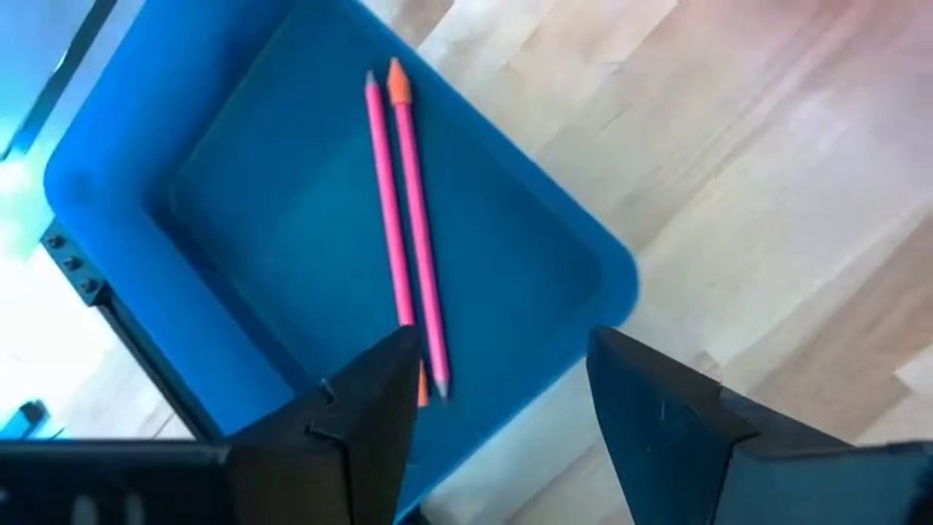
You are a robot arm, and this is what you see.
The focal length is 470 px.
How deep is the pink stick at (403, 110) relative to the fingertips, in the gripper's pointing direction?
16.8 centimetres
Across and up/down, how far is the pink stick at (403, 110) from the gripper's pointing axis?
Left by 4.6 centimetres and up by 4.8 centimetres
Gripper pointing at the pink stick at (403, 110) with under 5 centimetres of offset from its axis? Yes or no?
No
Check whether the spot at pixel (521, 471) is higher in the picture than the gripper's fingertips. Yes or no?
No
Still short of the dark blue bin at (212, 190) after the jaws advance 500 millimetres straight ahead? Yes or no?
No
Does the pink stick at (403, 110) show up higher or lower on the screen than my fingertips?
Higher
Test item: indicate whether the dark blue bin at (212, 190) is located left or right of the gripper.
Left
